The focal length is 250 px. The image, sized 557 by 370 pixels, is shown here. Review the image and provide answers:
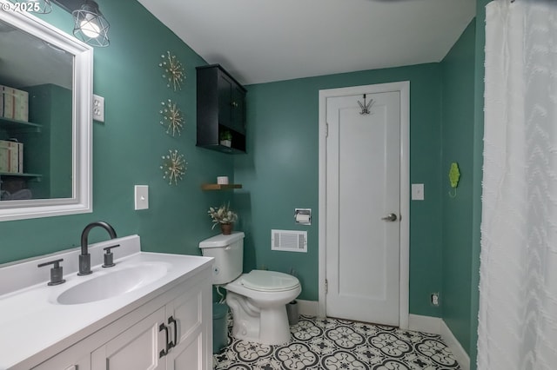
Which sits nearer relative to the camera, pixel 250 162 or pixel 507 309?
pixel 507 309

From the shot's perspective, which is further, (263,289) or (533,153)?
(263,289)

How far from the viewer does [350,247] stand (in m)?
2.23

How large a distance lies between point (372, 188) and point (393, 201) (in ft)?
0.65

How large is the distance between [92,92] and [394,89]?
2.14m

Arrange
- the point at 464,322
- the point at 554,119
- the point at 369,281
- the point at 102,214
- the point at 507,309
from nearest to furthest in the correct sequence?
the point at 554,119 < the point at 507,309 < the point at 102,214 < the point at 464,322 < the point at 369,281

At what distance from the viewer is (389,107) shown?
7.04 ft

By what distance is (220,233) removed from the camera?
221 cm

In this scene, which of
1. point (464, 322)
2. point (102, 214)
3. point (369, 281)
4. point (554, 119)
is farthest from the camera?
point (369, 281)

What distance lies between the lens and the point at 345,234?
88.3 inches

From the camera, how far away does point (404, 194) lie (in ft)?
6.91

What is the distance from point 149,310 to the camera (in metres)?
0.84

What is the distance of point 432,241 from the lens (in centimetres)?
206

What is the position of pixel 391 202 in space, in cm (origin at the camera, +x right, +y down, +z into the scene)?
(98, 15, 214)

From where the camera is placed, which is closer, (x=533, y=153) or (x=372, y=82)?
(x=533, y=153)

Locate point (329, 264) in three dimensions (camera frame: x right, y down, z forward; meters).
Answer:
(0.47, 0.73, 2.27)

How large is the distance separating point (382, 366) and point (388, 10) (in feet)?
7.33

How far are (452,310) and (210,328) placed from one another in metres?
1.72

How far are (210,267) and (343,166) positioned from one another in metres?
1.51

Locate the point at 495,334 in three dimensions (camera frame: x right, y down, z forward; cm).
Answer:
(73, 50, 83)

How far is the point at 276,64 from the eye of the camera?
2.10 meters

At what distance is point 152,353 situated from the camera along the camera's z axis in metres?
0.87

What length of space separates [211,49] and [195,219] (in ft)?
4.26
